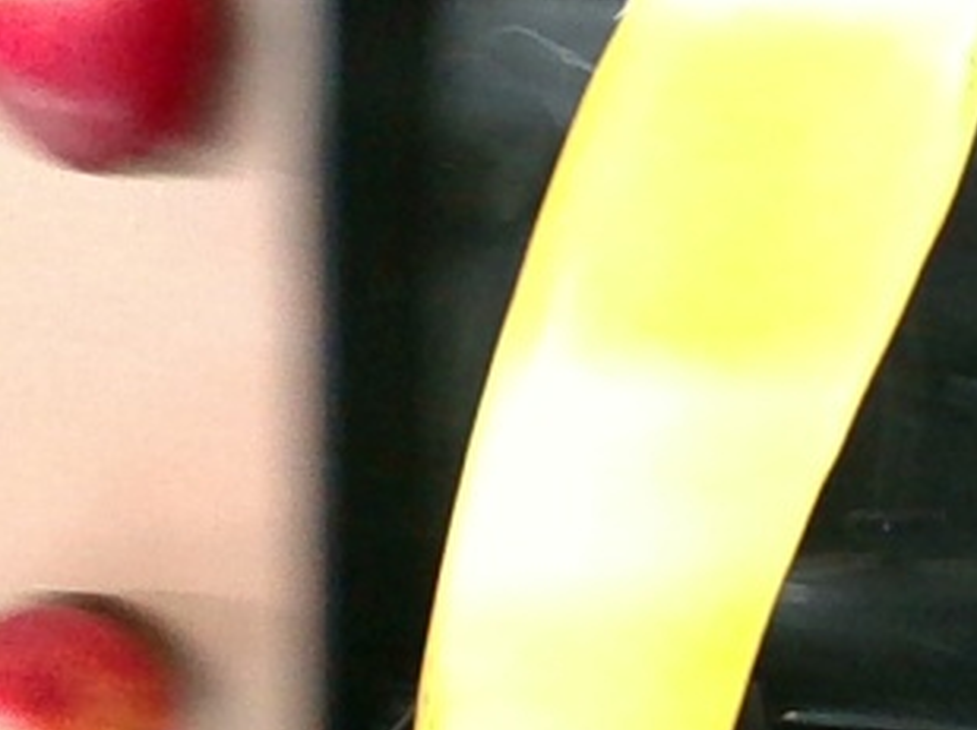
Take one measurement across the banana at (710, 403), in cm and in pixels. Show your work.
Real span ~ 3.3 cm
Edges: (502, 335), (841, 446)
Span in pixels = sqrt((841 - 502)**2 + (446 - 335)**2) = 357 px
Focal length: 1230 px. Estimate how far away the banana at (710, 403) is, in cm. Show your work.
Depth = focal length * real span / span in pixels = 1230 * 3.3 / 357 = 11.4 cm
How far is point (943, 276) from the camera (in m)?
0.34
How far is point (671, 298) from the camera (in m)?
0.11
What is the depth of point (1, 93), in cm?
27.8
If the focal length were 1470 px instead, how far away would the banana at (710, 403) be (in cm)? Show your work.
Depth = focal length * real span / span in pixels = 1470 * 3.3 / 357 = 13.6 cm
